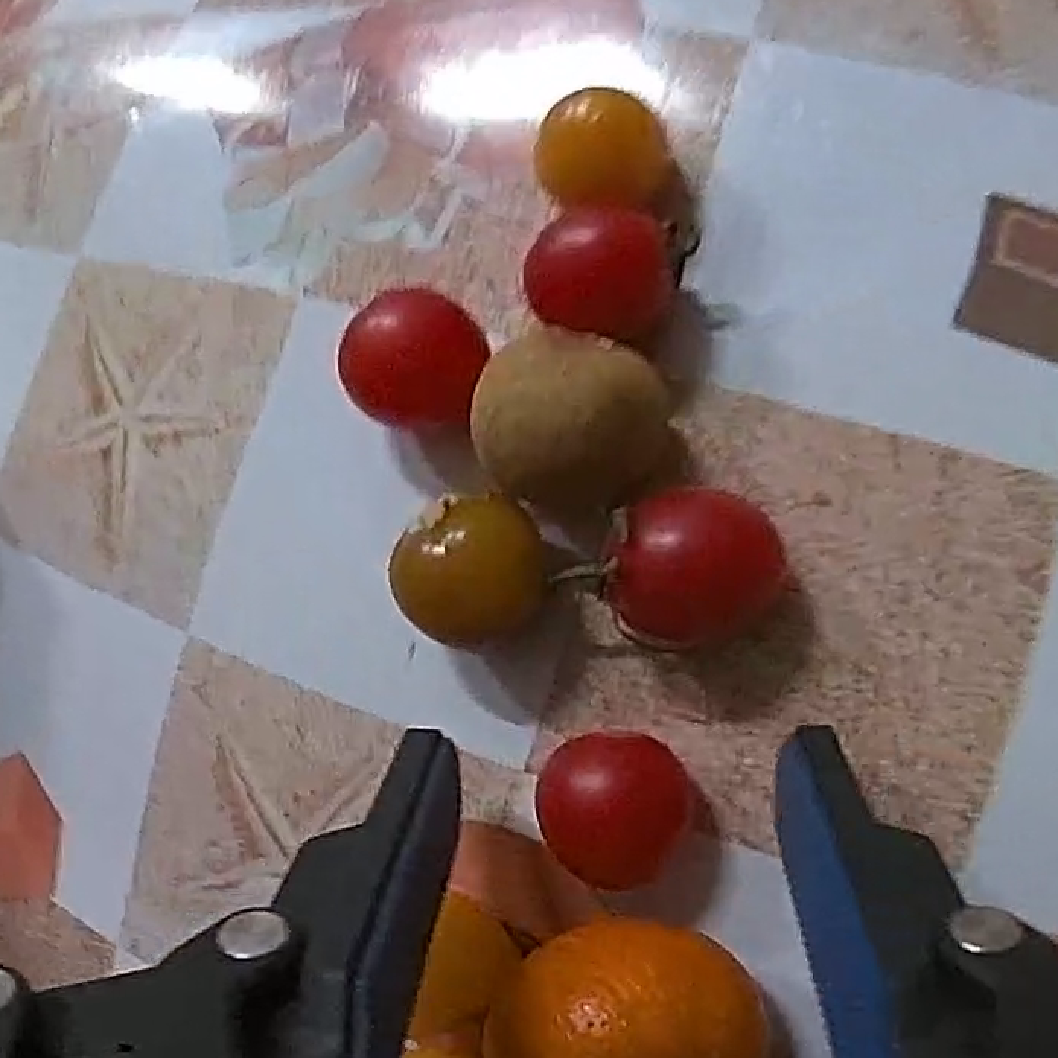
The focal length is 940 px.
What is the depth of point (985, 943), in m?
0.072
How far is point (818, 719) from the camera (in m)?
0.128
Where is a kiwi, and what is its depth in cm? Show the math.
Location: (573, 411)
Edge pixels: (474, 399), (666, 447)
Size in the image = √((666 - 474)² + (447 - 399)²) = 198 px
True size ≈ 2.6 cm
Depth = focal length × true size / size in the image = 940 × 2.6 / 198 = 12.3 cm
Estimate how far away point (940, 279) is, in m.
0.134
